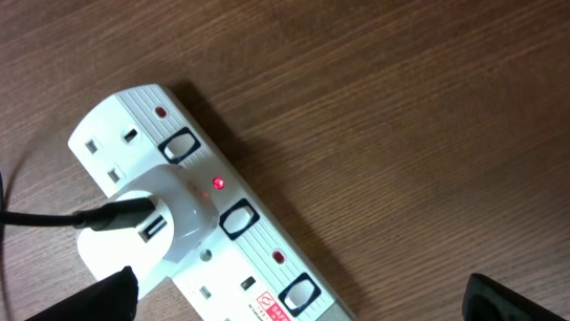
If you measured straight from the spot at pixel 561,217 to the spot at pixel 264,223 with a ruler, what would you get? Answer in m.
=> 0.171
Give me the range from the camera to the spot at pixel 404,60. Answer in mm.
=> 202
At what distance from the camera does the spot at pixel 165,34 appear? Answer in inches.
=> 8.9
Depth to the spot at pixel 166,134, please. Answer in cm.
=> 20.1
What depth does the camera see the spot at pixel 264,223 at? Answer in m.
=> 0.196
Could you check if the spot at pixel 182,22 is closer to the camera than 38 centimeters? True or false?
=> true
